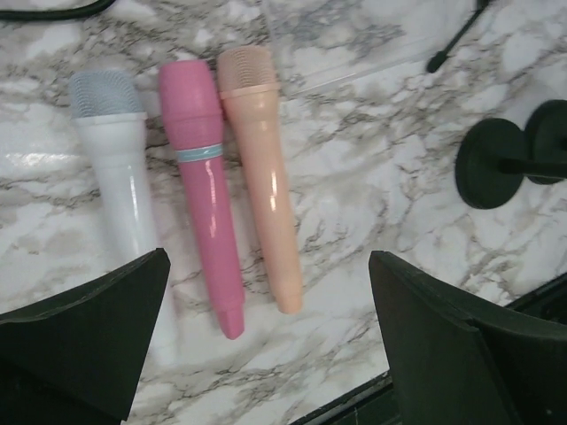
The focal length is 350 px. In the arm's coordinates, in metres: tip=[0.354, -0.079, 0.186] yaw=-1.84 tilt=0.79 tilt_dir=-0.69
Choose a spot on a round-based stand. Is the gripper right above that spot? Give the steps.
Round-based stand: pixel (494, 139)
Spot straight below the gripper: (212, 214)
Offset right in the image ~ 0.330 m
Offset up in the image ~ 0.064 m
Image right, in the arm's axes = (cos(yaw), sin(yaw)) = (cos(-1.84), sin(-1.84)) = (-0.266, -0.964)
Image up, in the arm's axes = (-sin(yaw), cos(yaw)) = (0.964, -0.266)
Move = offset right * image right + offset up * image up = 0.330 * (-0.266, -0.964) + 0.064 * (0.964, -0.266) = (-0.026, -0.335) m
New position = tip + move = (0.354, -0.079) + (-0.026, -0.335) = (0.328, -0.414) m
Distance to move = sqrt((-0.026)**2 + (-0.335)**2) = 0.336 m
Lined up (within 0.02 m)? 0.336 >= 0.02, so no
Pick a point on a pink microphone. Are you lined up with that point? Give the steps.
Pink microphone: pixel (191, 112)
Spot straight below the gripper: (212, 214)
Offset right in the image ~ -0.014 m
Offset up in the image ~ 0.076 m
Image right, in the arm's axes = (cos(yaw), sin(yaw)) = (cos(-1.84), sin(-1.84)) = (-0.266, -0.964)
Image up, in the arm's axes = (-sin(yaw), cos(yaw)) = (0.964, -0.266)
Move = offset right * image right + offset up * image up = -0.014 * (-0.266, -0.964) + 0.076 * (0.964, -0.266) = (0.077, -0.007) m
New position = tip + move = (0.354, -0.079) + (0.077, -0.007) = (0.431, -0.086) m
Distance to move = sqrt(0.077**2 + (-0.007)**2) = 0.077 m
Lined up (within 0.02 m)? 0.077 >= 0.02, so no
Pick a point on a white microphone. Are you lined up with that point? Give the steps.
White microphone: pixel (109, 115)
Spot straight below the gripper: (212, 214)
Offset right in the image ~ -0.067 m
Offset up in the image ~ 0.072 m
Image right, in the arm's axes = (cos(yaw), sin(yaw)) = (cos(-1.84), sin(-1.84)) = (-0.266, -0.964)
Image up, in the arm's axes = (-sin(yaw), cos(yaw)) = (0.964, -0.266)
Move = offset right * image right + offset up * image up = -0.067 * (-0.266, -0.964) + 0.072 * (0.964, -0.266) = (0.087, 0.045) m
New position = tip + move = (0.354, -0.079) + (0.087, 0.045) = (0.441, -0.034) m
Distance to move = sqrt(0.087**2 + 0.045**2) = 0.098 m
Lined up (within 0.02 m)? 0.098 >= 0.02, so no
